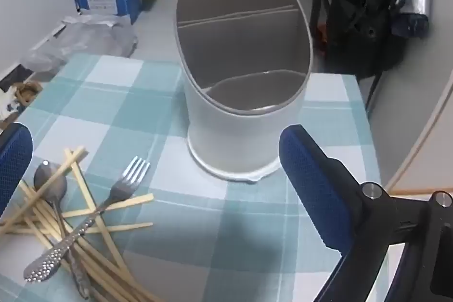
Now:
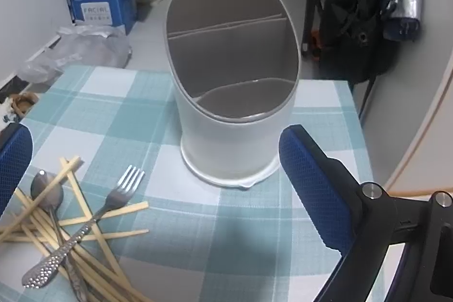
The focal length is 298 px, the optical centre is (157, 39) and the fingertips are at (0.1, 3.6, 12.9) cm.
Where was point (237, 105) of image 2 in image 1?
[247, 97]
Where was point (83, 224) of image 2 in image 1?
[86, 216]
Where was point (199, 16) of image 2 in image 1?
[209, 5]
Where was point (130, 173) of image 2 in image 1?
[136, 164]
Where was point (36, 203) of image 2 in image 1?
[39, 195]
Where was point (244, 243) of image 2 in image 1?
[250, 239]
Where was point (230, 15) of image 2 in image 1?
[242, 4]
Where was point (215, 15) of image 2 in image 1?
[226, 4]
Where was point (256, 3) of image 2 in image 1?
out of view
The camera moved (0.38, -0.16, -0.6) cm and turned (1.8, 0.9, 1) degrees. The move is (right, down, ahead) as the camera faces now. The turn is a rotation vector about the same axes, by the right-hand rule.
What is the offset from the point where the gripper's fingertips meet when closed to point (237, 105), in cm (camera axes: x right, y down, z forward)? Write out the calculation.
Match in image 1: (247, 97)
Lens distortion: small
Without the rotation = (247, 97) rotated by (-1.8, -0.9, -1) degrees = (244, 105)
Parallax in x = 244 - 237 = 7 px, too small to triangulate
Depth ≈ 22.9 cm
Right of the camera ≈ 6.4 cm
Down from the camera ≈ 5.3 cm
From the fingertips = (right, down, depth) - fingertips = (6.4, 5.3, 22.9) - (0.1, 3.6, 12.9) = (6.3, 1.7, 10.0) cm
Between the fingers? no
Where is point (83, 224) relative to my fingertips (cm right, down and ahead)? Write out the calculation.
Match in image 1: (86, 216)
Lens distortion: too large to triangulate
Depth ≈ 23.7 cm
Right of the camera ≈ -7.1 cm
Down from the camera ≈ 17.5 cm
From the fingertips = (right, down, depth) - fingertips = (-7.1, 17.5, 23.7) - (0.1, 3.6, 12.9) = (-7.2, 13.9, 10.8) cm
Between the fingers? no
